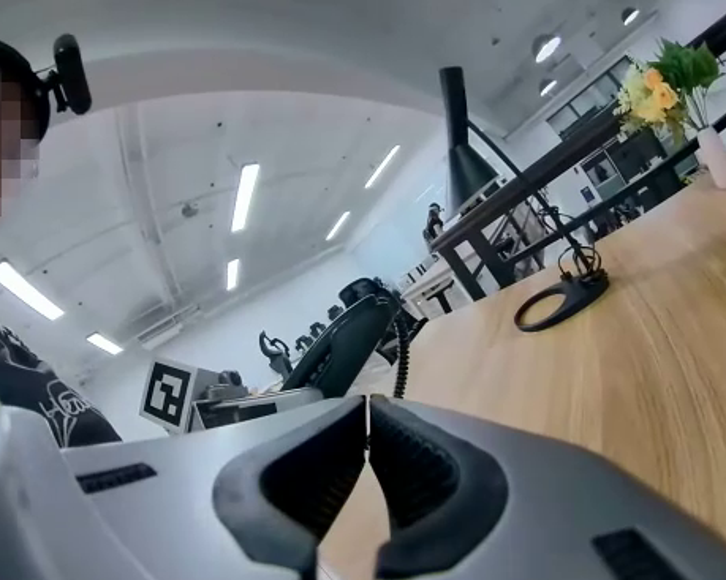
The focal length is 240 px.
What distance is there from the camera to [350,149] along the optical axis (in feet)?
13.976

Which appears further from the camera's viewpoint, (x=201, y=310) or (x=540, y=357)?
(x=201, y=310)

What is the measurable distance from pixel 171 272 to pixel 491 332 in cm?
478.7

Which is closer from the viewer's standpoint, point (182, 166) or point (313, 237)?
point (182, 166)

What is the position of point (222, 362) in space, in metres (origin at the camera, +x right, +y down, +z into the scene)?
(-2.888, 1.513, 4.467)

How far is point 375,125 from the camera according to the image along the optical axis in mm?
4075

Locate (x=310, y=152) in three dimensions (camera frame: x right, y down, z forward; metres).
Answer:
(-0.911, -2.348, 3.691)

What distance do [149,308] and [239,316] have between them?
1.869m

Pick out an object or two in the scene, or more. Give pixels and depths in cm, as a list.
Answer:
- handset (358,290): 160.8 cm

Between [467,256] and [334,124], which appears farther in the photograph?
[334,124]

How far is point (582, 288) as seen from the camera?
0.357m

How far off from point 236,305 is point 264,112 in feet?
12.957

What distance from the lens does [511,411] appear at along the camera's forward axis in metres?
0.292

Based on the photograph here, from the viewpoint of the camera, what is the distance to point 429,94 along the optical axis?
187.1 cm

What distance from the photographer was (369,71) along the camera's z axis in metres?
1.244

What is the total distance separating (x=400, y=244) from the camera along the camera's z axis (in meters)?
5.483

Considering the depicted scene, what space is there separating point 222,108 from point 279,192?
198.6 centimetres

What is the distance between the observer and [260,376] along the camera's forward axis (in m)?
4.658
